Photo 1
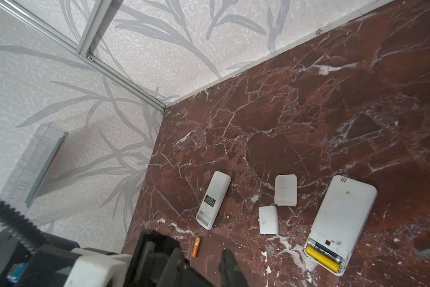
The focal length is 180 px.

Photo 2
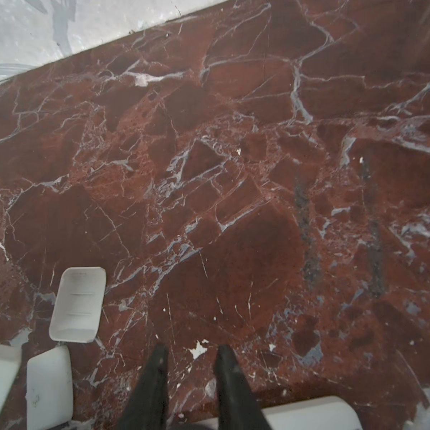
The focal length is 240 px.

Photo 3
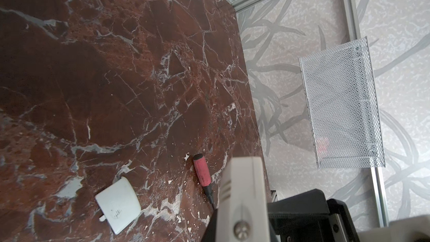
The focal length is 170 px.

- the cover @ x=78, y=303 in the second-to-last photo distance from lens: 0.204 m
